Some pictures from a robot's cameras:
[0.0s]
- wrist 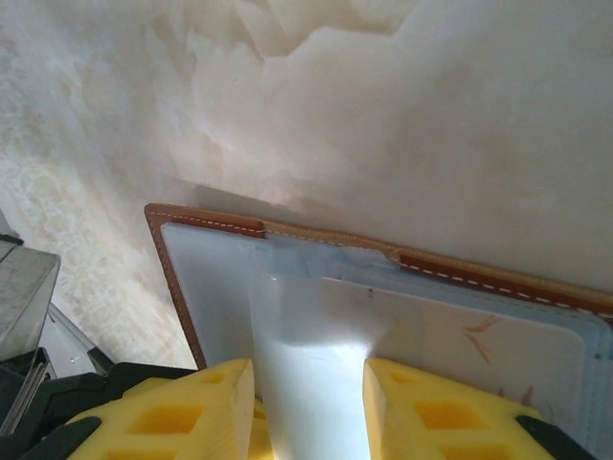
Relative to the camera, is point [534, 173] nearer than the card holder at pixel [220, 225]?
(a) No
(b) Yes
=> (b) Yes
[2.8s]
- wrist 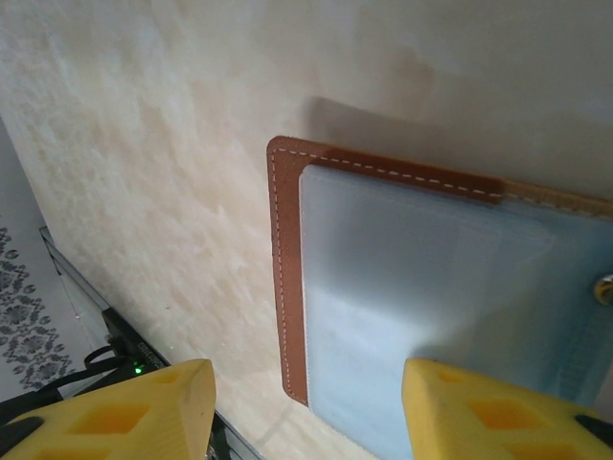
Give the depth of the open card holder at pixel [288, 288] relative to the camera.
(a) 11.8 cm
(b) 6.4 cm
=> (a) 11.8 cm
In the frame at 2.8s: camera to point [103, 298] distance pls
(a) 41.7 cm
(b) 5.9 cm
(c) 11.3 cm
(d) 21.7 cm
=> (a) 41.7 cm
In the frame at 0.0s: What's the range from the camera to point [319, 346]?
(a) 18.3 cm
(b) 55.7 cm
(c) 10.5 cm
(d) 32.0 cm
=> (c) 10.5 cm
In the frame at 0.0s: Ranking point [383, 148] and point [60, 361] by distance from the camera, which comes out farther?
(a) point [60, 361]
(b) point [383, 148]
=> (a) point [60, 361]
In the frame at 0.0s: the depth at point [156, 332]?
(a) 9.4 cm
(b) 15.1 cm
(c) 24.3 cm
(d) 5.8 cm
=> (c) 24.3 cm
